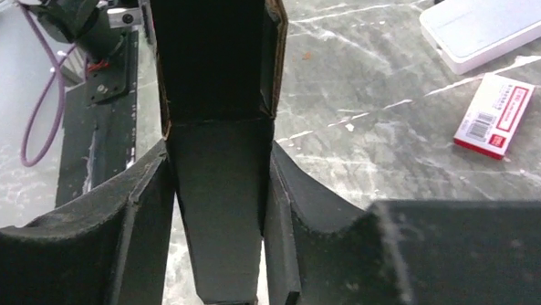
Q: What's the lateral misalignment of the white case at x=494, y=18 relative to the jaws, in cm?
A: 24.1 centimetres to the right
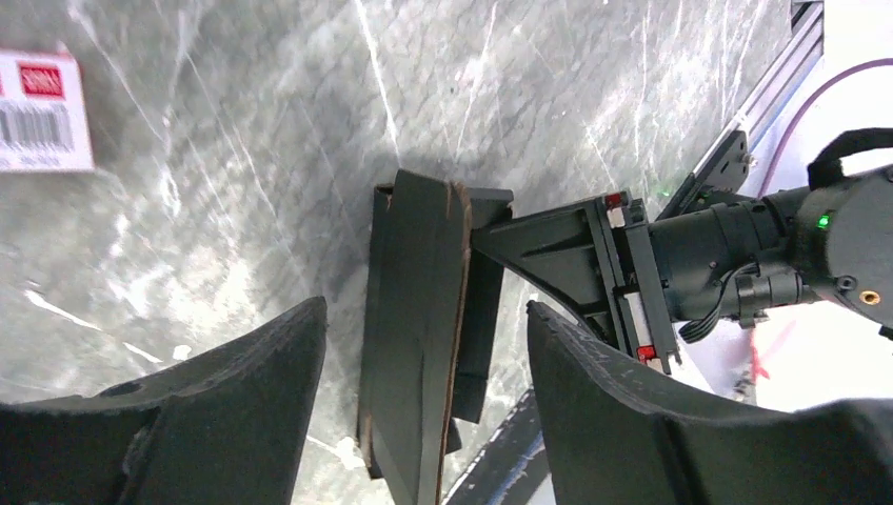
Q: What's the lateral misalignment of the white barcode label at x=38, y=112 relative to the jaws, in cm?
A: 12.9 centimetres to the left
